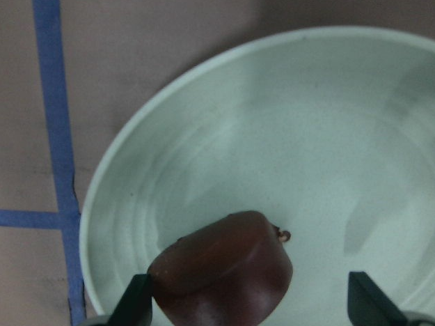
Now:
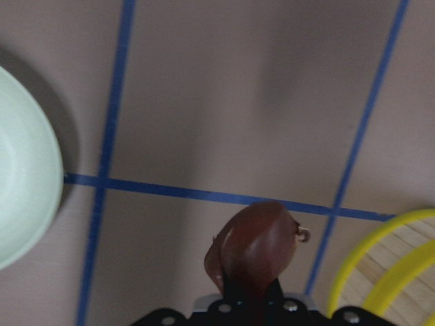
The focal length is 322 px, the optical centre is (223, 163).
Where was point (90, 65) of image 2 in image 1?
out of view
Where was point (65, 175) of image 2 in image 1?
out of view
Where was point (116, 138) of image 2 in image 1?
out of view
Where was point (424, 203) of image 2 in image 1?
out of view
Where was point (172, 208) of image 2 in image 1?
out of view
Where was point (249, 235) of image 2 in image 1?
moved
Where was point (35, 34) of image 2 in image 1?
out of view
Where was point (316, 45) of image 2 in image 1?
out of view
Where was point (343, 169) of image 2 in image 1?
out of view
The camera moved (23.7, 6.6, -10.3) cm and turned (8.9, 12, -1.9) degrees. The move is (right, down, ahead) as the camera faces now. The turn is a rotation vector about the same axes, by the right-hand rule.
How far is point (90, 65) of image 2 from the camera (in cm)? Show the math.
Same point in image 1: out of view, so can't triangulate
Estimated depth: about 26.7 cm
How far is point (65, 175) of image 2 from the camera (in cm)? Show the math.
Same point in image 1: out of view, so can't triangulate
Estimated depth: about 28.5 cm
